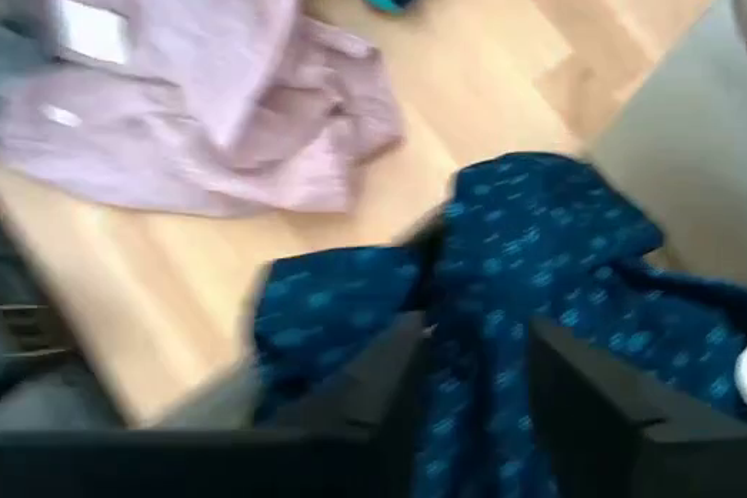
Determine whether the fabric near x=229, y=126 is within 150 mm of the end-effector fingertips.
no
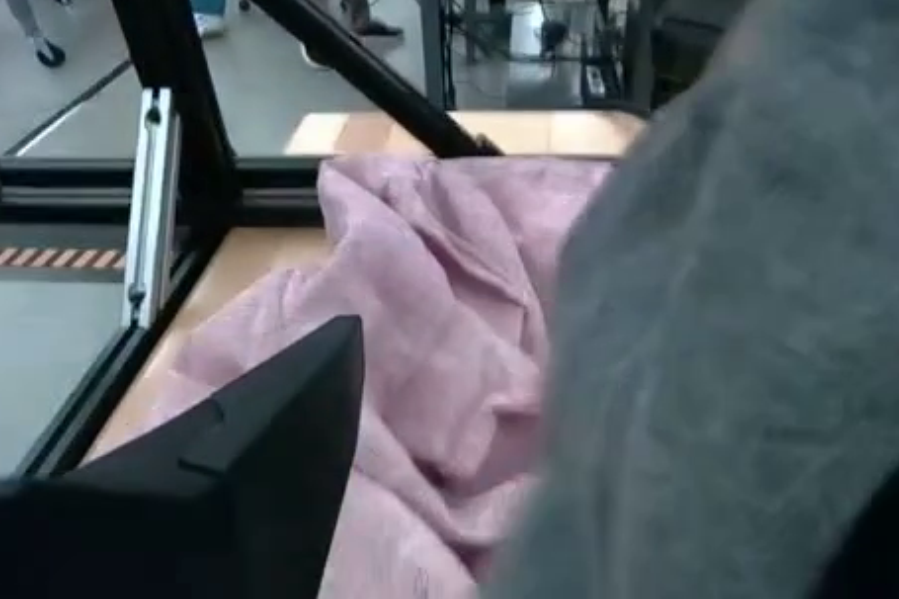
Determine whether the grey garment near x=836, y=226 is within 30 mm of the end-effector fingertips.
no
